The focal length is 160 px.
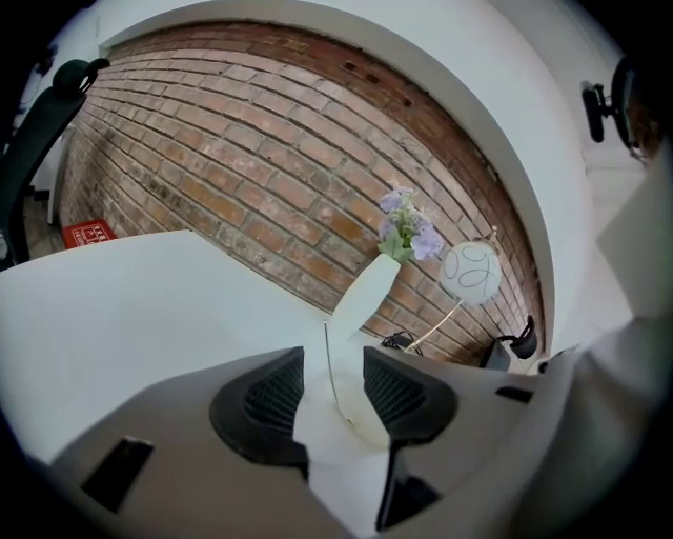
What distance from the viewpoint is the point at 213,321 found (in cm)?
19.7

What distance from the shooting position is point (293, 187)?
0.343m

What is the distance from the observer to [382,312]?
45.5 cm

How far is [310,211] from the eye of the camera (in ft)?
1.183

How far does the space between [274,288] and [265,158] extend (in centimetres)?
32.1

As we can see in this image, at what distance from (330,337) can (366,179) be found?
38.2cm

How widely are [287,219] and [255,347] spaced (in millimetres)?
281

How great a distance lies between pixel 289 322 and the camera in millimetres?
309

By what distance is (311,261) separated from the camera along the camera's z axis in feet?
1.286

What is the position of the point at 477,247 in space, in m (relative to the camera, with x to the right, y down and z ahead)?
(0.271, -0.040, 0.243)

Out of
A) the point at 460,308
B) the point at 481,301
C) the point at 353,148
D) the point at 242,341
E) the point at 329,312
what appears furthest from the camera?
the point at 460,308

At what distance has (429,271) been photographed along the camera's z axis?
0.438 metres

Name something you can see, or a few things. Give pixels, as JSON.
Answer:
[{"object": "container", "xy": [358, 412]}]

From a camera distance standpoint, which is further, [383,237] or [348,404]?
[383,237]

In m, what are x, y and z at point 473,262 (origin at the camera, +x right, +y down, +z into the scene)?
(0.250, -0.012, 0.236)

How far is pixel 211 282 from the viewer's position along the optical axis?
25.6 centimetres

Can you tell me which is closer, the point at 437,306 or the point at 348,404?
the point at 348,404

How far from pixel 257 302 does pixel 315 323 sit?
143 mm
